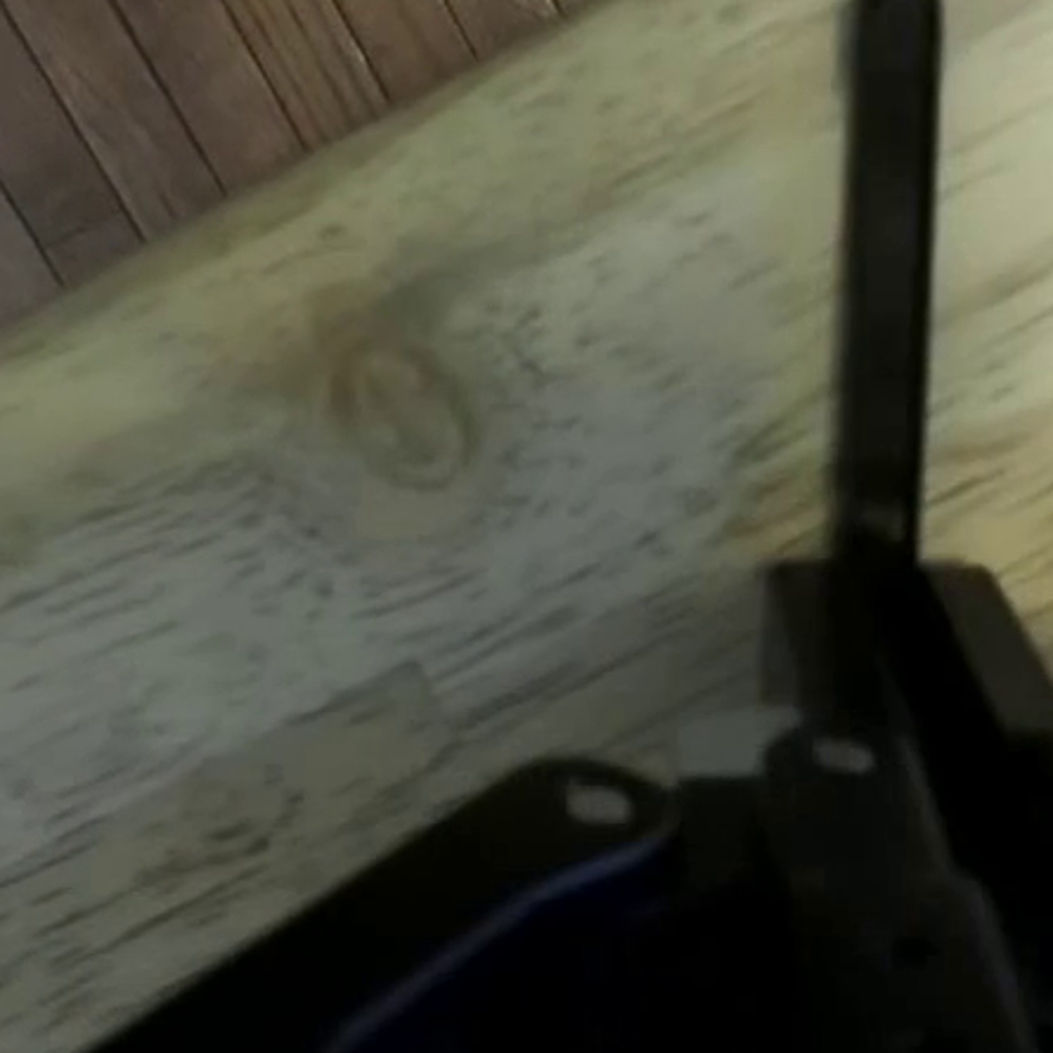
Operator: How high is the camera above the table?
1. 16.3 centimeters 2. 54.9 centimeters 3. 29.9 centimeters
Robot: 1
